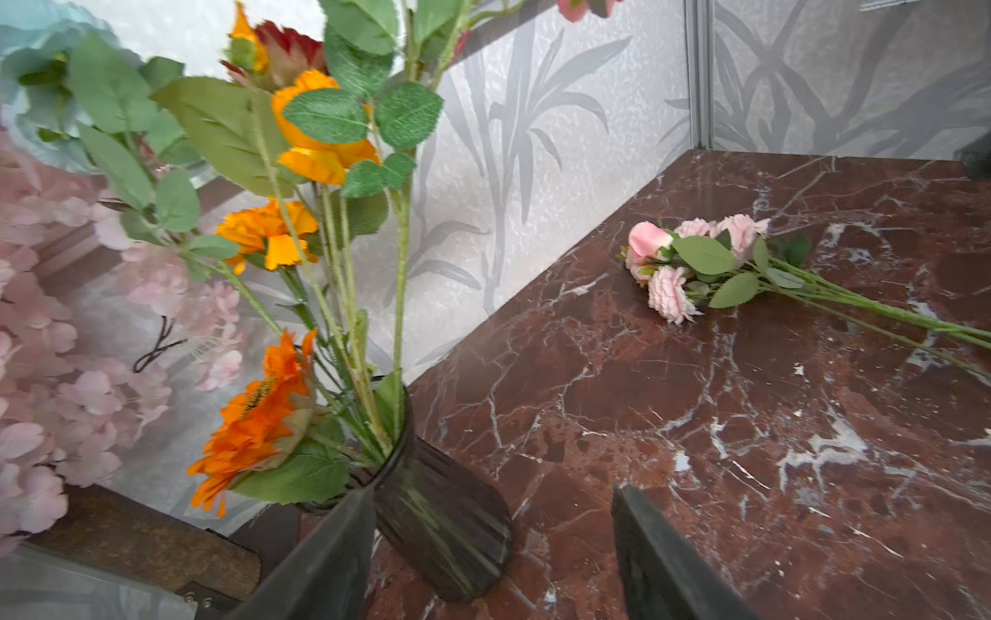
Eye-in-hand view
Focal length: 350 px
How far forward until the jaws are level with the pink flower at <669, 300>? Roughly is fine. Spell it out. thirty-three centimetres
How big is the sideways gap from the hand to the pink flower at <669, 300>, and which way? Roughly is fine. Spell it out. right: twenty-two centimetres
